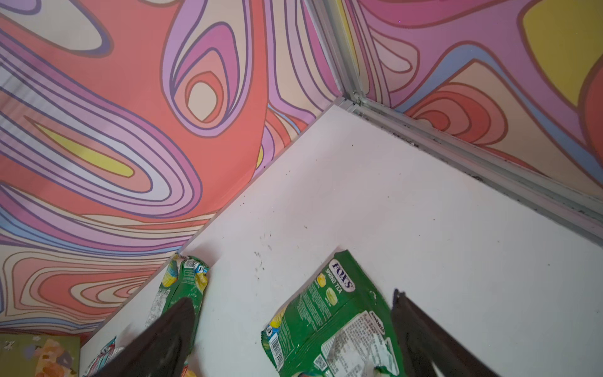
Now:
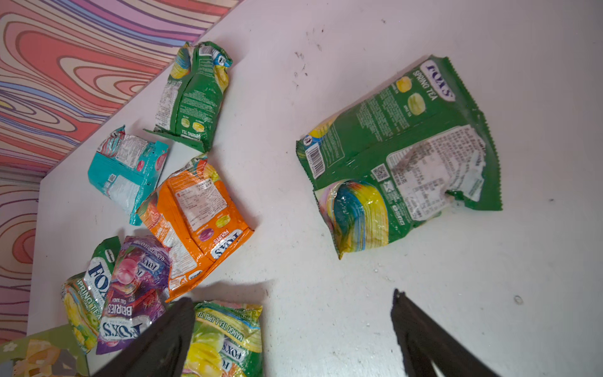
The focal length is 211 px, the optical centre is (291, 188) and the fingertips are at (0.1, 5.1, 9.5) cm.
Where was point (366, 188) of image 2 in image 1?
out of view
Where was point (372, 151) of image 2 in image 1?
[311, 341]
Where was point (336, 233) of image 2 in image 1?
out of view
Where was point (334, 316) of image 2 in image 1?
out of view
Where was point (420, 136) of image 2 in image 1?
[338, 325]
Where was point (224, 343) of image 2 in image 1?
out of view
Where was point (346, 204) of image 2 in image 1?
out of view
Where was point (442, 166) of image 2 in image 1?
[356, 353]
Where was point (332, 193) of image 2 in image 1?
out of view
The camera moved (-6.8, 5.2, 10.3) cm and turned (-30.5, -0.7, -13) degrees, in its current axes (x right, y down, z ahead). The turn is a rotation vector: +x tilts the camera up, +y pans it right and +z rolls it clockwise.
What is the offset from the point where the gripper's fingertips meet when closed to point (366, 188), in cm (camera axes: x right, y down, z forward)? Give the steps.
Same point in image 1: out of view, so can't triangulate
Depth ≈ 19.2 cm
Right of the camera = (x - centre x) × depth / focal length = (366 - 291) × 19.2 / 211 = 6.8 cm
Down from the camera = (y - centre y) × depth / focal length = (188 - 188) × 19.2 / 211 = 0.0 cm
Offset = (right, down, depth) - fingertips = (6.8, 0.0, 19.2) - (0.1, 5.1, 9.5) = (6.7, -5.1, 9.7) cm
Would the fingertips close on that exact spot? no
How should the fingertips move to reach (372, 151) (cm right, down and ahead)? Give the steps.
Same point in image 1: (311, 341)
Lens distortion: small
Corrected for the turn = (311, 341) rotated by (30.5, 0.7, 13) degrees = (293, 210)
Parallax in x = 293 - 372 = -79 px
Pixels from centre = 293 - 291 = 2 px
Depth = (focal length × move right - pixels from centre × move ahead) / parallax = (211 × (-6.8) - 2 × 10.3) / (-79) = (-1434.8 - 20.6) / (-79) = -1455.4 / (-79) = 18.4 cm
Right of the camera ≈ 7.1 cm
Down from the camera ≈ -3.0 cm
Offset = (right, down, depth) - fingertips = (7.1, -3.0, 18.4) - (0.1, 5.1, 9.5) = (7.0, -8.1, 8.9) cm
Would the fingertips close on that exact spot? no
